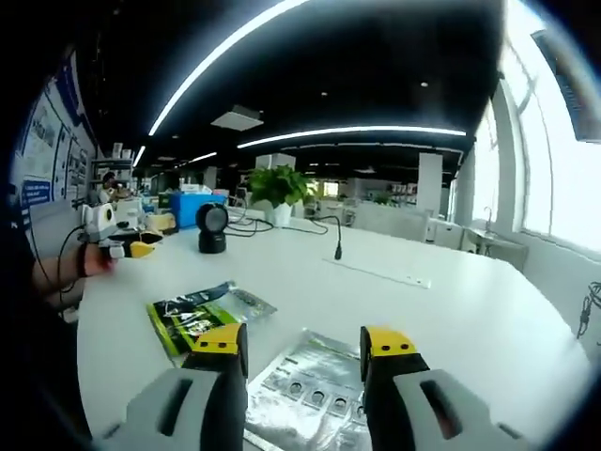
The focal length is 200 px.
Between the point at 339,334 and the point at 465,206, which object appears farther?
the point at 465,206

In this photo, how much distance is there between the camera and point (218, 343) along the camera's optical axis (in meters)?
0.076

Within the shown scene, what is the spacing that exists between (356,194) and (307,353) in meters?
5.484

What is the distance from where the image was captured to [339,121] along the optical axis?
12.351 ft

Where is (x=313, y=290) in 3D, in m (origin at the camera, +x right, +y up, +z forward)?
(0.001, -0.110, 0.360)

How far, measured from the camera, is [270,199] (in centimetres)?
95.1

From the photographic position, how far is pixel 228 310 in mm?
233

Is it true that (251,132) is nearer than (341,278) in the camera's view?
No

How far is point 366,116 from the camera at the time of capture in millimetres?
3343

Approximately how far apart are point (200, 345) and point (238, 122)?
184.32 inches

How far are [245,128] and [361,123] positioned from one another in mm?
2640

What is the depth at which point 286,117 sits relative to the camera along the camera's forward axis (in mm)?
3801

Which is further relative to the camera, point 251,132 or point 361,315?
point 251,132

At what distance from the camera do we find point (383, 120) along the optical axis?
3392 millimetres

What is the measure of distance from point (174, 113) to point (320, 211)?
4.212 m

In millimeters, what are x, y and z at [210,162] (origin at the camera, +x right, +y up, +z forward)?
(-3237, 2222, 5479)

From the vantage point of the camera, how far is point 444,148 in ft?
12.709

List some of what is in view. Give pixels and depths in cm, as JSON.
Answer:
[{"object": "tabletop", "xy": [470, 310], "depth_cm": 27.5}, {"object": "green pack", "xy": [192, 320], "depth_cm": 19.5}, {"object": "silver pouch", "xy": [305, 399], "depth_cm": 13.3}]
